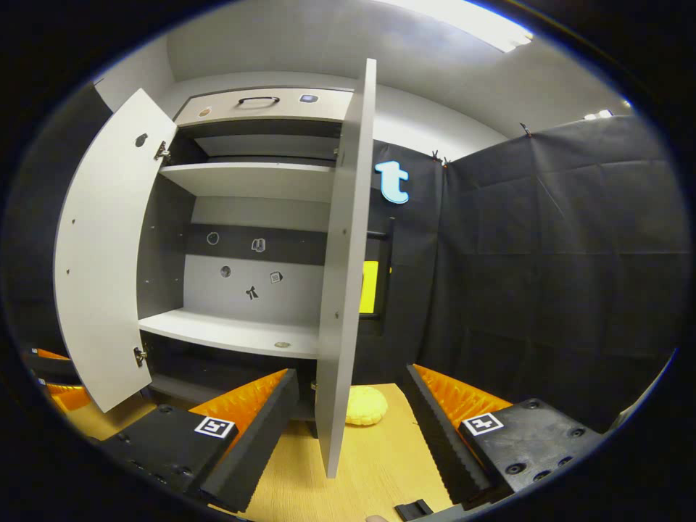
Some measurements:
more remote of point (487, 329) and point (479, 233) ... Point (479, 233)
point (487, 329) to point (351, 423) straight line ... 27.7 in
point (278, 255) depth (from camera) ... 27.5 in
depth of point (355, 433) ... 21.8 in
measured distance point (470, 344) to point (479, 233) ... 23.1 in
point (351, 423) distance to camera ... 23.5 in
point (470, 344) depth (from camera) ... 35.5 in
